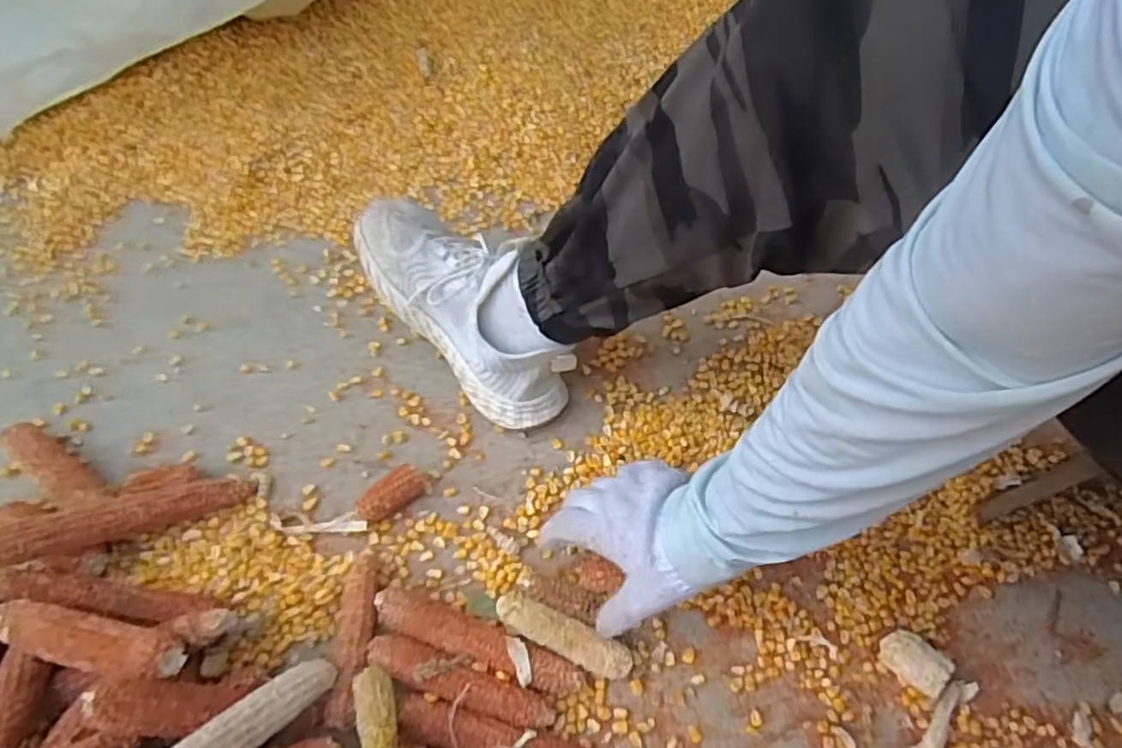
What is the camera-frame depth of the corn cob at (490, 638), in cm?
53.9
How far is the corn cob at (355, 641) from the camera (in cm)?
53.7
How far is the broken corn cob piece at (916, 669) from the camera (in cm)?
56.5
